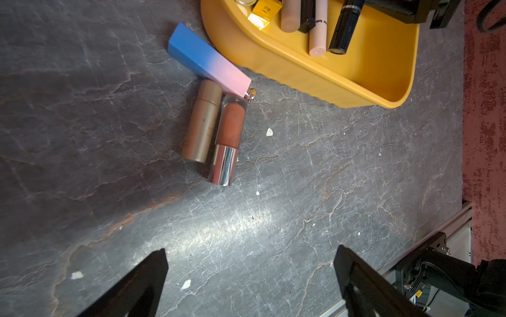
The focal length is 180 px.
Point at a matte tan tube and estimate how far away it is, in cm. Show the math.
Pixel: (288, 12)
Edges: (281, 15), (300, 16)
Size in the image = sqrt((300 - 281)^2 + (16 - 15)^2) = 19 px
Actual size ≈ 2.0 cm
Distance = focal length * actual size / size in the image = 180 * 2.0 / 19 = 18.9 cm
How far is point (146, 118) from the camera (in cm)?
14.5
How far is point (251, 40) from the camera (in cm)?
12.4
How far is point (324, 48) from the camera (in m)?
0.203
